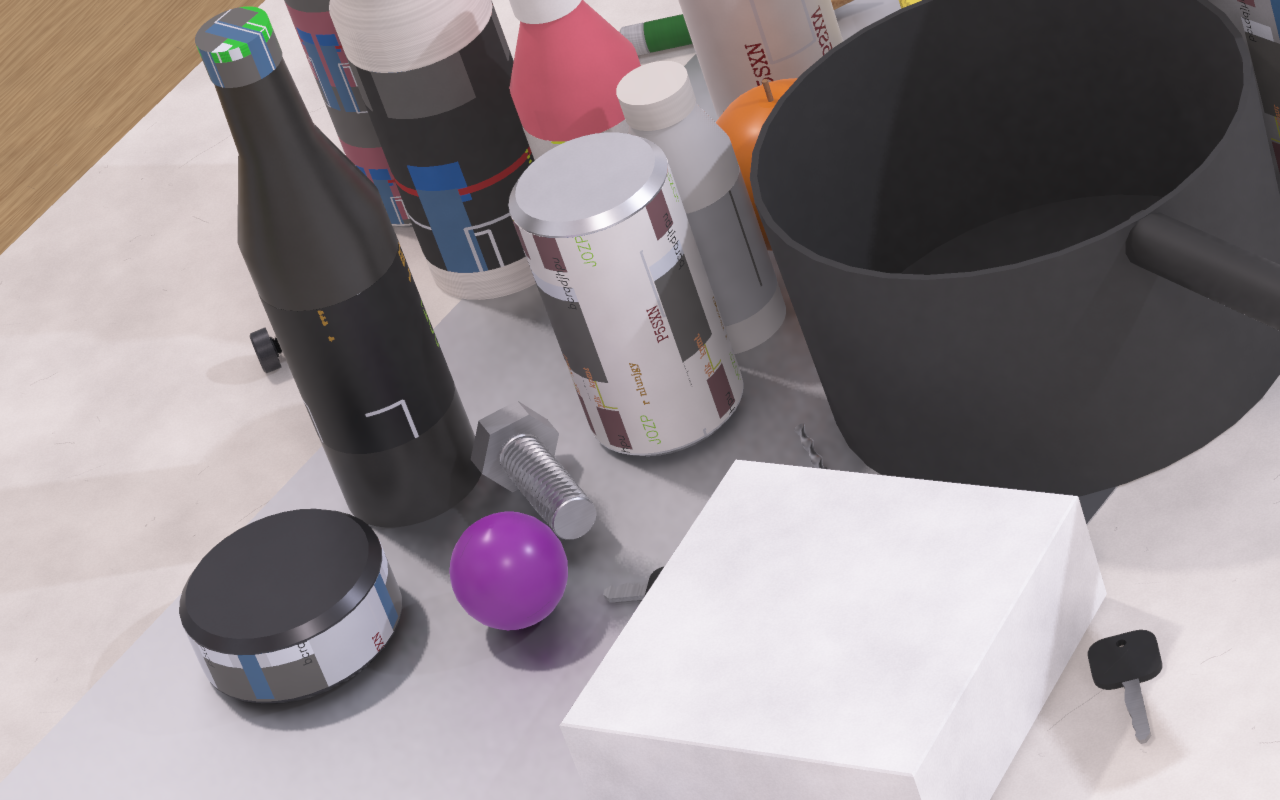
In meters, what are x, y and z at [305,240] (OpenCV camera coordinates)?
(-0.131, -0.063, 1.781)

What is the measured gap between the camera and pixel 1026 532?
1.67 metres

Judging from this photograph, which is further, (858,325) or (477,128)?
(477,128)

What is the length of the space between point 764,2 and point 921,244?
129 millimetres

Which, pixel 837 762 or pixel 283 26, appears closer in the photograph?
pixel 837 762

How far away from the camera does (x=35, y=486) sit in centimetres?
196.3

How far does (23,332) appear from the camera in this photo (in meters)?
2.06

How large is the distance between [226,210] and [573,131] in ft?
0.89

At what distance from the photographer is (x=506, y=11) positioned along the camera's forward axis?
2159 mm

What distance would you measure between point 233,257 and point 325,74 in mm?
115

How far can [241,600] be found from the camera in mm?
1798

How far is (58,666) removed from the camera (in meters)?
1.86

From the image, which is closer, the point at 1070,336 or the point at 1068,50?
the point at 1070,336

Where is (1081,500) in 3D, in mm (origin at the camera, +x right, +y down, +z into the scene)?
(171, 39, 1755)

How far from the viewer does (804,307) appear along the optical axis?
1768 millimetres

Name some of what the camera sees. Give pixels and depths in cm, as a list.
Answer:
- bottle (337,291): 179.3 cm
- bolt (532,467): 183.0 cm

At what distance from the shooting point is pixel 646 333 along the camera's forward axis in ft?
5.94

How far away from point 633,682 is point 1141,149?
36.2 centimetres
